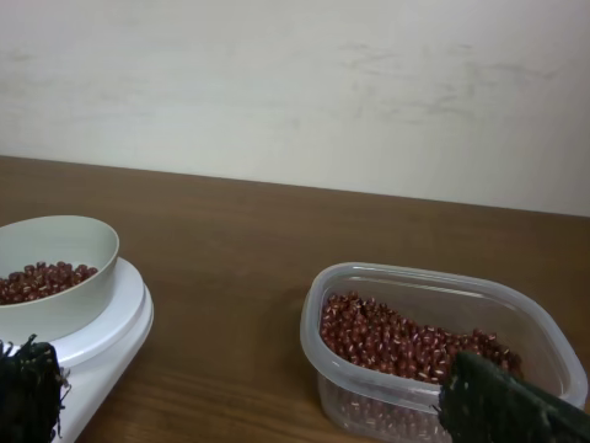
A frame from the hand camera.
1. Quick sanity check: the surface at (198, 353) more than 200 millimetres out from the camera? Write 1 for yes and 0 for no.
1
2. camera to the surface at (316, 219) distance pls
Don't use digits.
five hundred forty-four millimetres
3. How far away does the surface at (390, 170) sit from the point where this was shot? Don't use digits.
six hundred eleven millimetres
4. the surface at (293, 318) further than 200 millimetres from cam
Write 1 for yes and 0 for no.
1
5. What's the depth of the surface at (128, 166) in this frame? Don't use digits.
six hundred sixty-one millimetres
